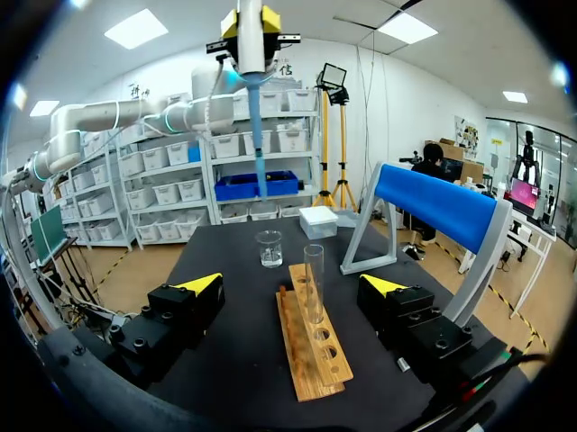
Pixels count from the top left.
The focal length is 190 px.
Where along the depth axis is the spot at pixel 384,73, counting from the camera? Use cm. Somewhere near 209.7 cm.
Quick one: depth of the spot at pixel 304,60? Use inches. That's 76.0 in.
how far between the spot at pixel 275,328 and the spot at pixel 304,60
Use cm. I get 273.9 cm.
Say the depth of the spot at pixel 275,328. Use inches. The depth is 12.1 in.
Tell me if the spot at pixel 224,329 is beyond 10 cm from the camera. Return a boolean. True
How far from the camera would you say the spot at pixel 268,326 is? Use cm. 31.2 cm from the camera.
